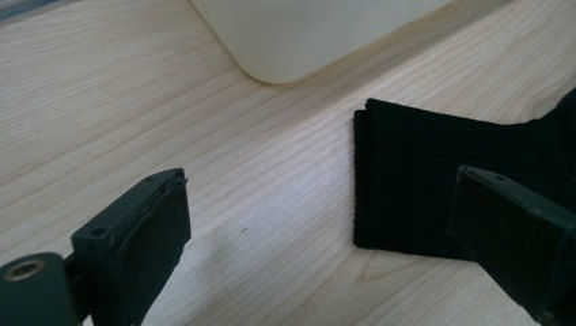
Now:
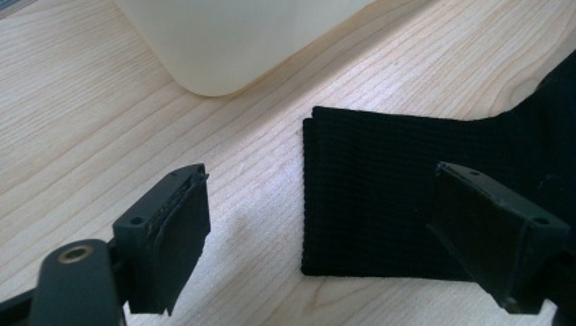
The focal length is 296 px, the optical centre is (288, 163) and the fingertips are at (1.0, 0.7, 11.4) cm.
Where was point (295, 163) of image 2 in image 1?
[345, 149]
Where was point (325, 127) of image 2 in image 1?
[380, 115]
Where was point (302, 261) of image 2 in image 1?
[354, 235]
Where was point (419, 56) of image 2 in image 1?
[453, 69]
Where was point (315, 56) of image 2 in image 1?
[363, 60]
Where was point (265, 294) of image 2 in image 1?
[317, 264]
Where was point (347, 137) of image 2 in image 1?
[395, 129]
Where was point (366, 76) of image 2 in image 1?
[407, 82]
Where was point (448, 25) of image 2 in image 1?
[478, 46]
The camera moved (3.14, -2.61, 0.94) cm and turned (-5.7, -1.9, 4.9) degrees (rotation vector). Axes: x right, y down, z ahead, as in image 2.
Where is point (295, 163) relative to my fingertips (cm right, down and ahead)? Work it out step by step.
Match in image 1: (345, 149)
Lens distortion: small
Without the rotation = (345, 149) rotated by (5.7, 1.9, -4.9) degrees = (353, 114)
Disparity in x = 353 - 295 = 58 px
Pixels from centre = 353 - 288 = 65 px
Depth = (focal length × move right - pixels from centre × move ahead) / disparity = (296 × 3.14 - 65 × 0.94) / 58 = (929.44 - 61.1) / 58 = 868.34 / 58 = 15.0 cm
Right of the camera = (x - centre x) × depth / focal length = (295 - 288) × 15.0 / 296 = 0.4 cm
Down from the camera = (y - centre y) × depth / focal length = (163 - 163) × 15.0 / 296 = 0.0 cm
From the fingertips = (right, down, depth) - fingertips = (0.4, 0.0, 15.0) - (1.0, 0.7, 11.4) = (-0.6, -0.7, 3.6) cm
Between the fingers? no
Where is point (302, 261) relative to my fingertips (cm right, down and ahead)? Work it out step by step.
Match in image 1: (354, 235)
Lens distortion: small
Without the rotation = (354, 235) rotated by (5.7, 1.9, -4.9) degrees = (368, 199)
Disparity in x = 368 - 302 = 66 px
Pixels from centre = 368 - 288 = 80 px
Depth = (focal length × move right - pixels from centre × move ahead) / disparity = (296 × 3.14 - 80 × 0.94) / 66 = (929.44 - 75.2) / 66 = 854.24 / 66 = 12.9 cm
Right of the camera = (x - centre x) × depth / focal length = (302 - 288) × 12.9 / 296 = 0.6 cm
Down from the camera = (y - centre y) × depth / focal length = (261 - 163) × 12.9 / 296 = 4.3 cm
From the fingertips = (right, down, depth) - fingertips = (0.6, 4.3, 12.9) - (1.0, 0.7, 11.4) = (-0.4, 3.6, 1.5) cm
Between the fingers? no
